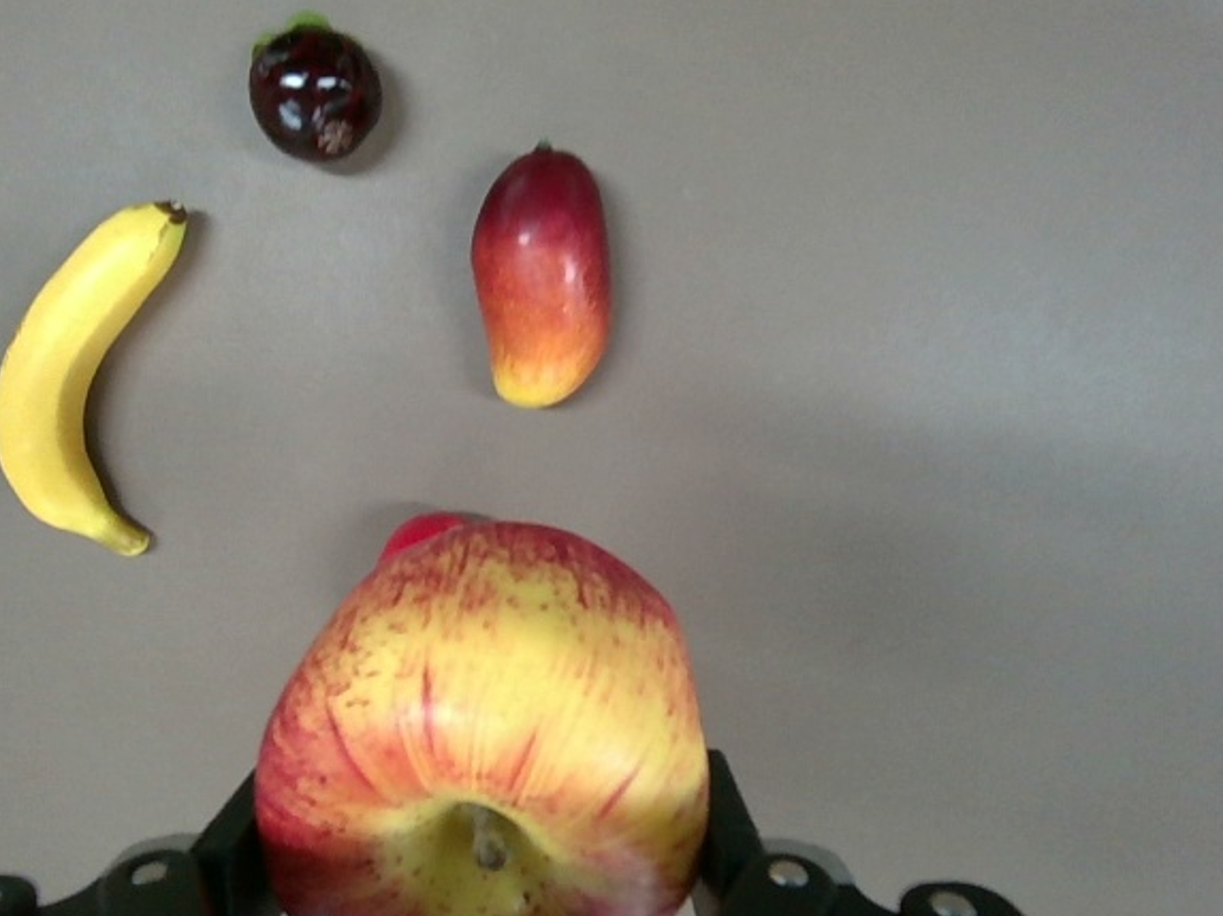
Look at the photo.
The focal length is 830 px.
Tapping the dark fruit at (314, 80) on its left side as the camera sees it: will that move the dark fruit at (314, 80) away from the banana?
Yes.

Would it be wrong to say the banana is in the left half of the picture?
No.

